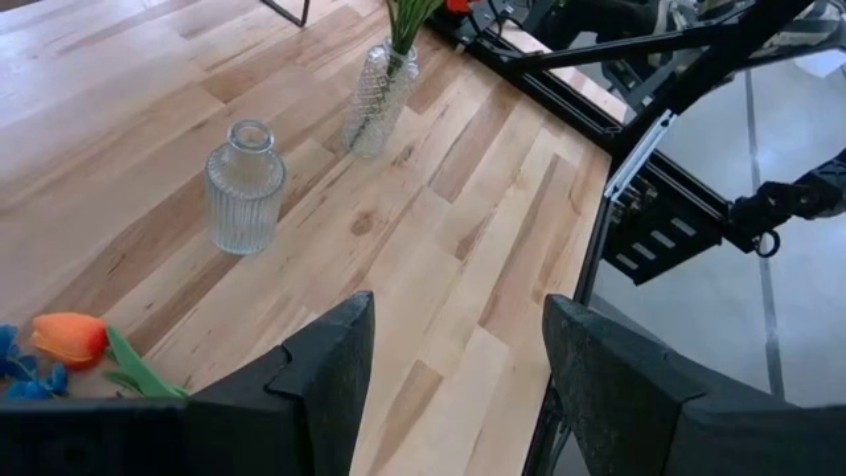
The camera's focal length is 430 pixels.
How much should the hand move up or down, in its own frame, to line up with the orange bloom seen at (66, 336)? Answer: The up/down offset of the orange bloom seen at (66, 336) from the tool axis, in the gripper frame, is 10.0 cm down.
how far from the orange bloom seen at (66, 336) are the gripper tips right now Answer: The fingertips are 30.5 cm from the orange bloom seen at (66, 336).
